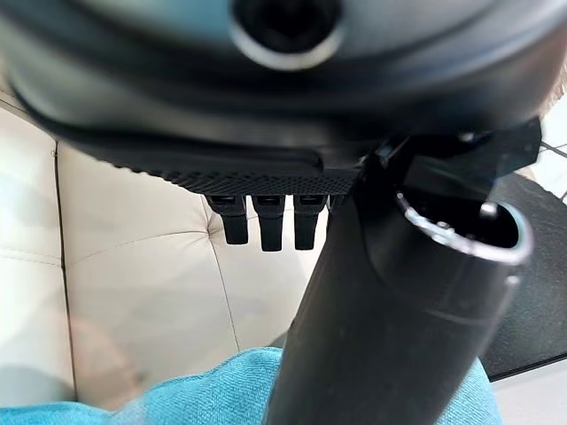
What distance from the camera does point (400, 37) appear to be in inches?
1.72

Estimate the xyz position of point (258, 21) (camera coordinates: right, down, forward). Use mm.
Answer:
(-6, -32, 43)

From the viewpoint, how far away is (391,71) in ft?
0.156

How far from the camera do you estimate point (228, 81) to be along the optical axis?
50 millimetres

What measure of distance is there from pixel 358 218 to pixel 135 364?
0.365 metres

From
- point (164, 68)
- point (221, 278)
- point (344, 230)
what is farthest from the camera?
point (221, 278)

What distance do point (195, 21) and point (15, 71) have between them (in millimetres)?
39

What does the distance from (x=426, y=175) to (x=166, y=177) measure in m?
0.065

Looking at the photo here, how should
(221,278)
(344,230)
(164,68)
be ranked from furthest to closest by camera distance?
(221,278) → (344,230) → (164,68)

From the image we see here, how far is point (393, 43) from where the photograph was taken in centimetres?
4.4

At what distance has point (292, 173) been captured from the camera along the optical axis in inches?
2.93

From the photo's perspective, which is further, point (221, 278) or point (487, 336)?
point (221, 278)

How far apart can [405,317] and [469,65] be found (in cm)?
5.0

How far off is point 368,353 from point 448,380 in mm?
20

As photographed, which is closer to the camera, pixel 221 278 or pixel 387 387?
pixel 387 387

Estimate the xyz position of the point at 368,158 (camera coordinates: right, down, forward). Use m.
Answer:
(0.018, -0.016, 0.067)

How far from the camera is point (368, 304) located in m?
0.063

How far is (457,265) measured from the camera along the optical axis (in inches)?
2.15

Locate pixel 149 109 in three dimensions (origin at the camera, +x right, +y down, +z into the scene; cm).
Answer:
(-3.0, -2.3, 5.5)

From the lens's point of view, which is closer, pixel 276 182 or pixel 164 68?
pixel 164 68

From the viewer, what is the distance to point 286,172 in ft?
0.241

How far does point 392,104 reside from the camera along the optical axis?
5.2 centimetres

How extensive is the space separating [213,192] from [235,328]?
28.9cm
